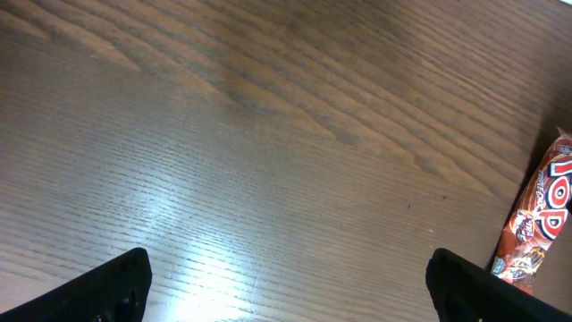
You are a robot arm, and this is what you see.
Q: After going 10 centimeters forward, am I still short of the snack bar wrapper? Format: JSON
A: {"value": true}
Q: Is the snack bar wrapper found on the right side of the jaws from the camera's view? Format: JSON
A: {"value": true}
